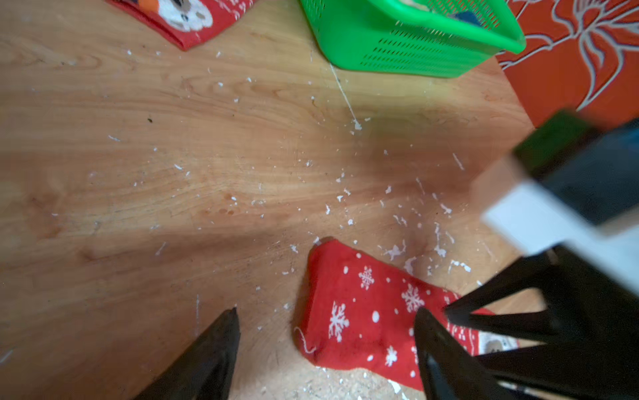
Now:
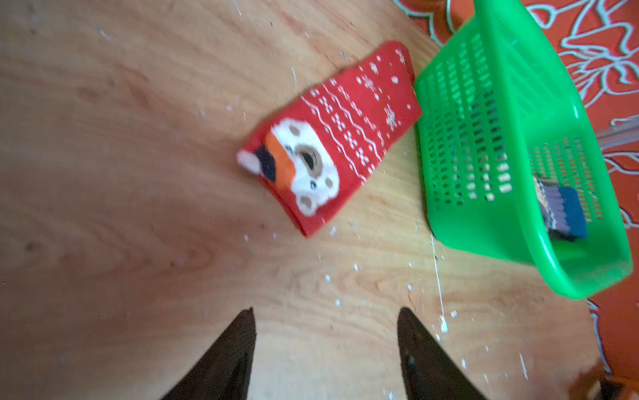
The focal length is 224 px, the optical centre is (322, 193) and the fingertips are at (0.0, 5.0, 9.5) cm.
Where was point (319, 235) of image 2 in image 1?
[204, 55]
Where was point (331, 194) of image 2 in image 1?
[205, 24]
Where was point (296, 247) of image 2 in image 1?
[181, 62]
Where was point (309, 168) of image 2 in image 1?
[177, 5]
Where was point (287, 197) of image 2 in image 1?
[154, 16]
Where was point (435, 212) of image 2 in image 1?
[321, 36]
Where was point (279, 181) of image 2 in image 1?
[143, 4]
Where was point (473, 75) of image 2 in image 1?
out of view
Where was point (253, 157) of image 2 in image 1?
out of view
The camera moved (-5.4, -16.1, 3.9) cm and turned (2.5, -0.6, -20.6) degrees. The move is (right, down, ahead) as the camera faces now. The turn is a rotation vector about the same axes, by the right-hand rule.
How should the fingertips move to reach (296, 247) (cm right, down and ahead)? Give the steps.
Match in image 1: (181, 62)
Lens distortion: small
Corrected for the turn = (181, 62) rotated by (-2.5, 0.6, 20.6) degrees = (240, 36)
Shift in y = 36 - 247 = -211 px
Pixels from centre = 36 - 193 = -157 px
Depth = (focal length · move down - pixels from centre · move ahead) / shift = (224 · (-16.1) - (-157) · 3.9) / (-211) = (-3606.4 - (-612.3)) / (-211) = -2994.1 / (-211) = 14.2 cm
Right of the camera ≈ -1.7 cm
Down from the camera ≈ 3.2 cm
Offset = (right, down, depth) - fingertips = (-1.7, 3.2, 14.2) - (0.0, 5.0, 9.5) = (-1.7, -1.8, 4.7) cm
Would closing now pinch that exact spot? no
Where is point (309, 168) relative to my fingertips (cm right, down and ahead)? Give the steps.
Match in image 1: (177, 5)
Lens distortion: small
Corrected for the turn = (177, 5) rotated by (-2.5, 0.6, 20.6) degrees = (256, -14)
Shift in y = -14 - 168 = -182 px
Pixels from centre = -14 - 193 = -207 px
Depth = (focal length · move down - pixels from centre · move ahead) / shift = (224 · (-16.1) - (-207) · 3.9) / (-182) = (-3606.4 - (-807.3)) / (-182) = -2799.1 / (-182) = 15.4 cm
Right of the camera = (x - centre x) · depth / focal length = (309 - 322) · 15.4 / 224 = -0.9 cm
Down from the camera = (y - centre y) · depth / focal length = (168 - 193) · 15.4 / 224 = -1.7 cm
Offset = (right, down, depth) - fingertips = (-0.9, -1.7, 15.4) - (0.0, 5.0, 9.5) = (-0.9, -6.7, 5.9) cm
Would closing now pinch that exact spot? no
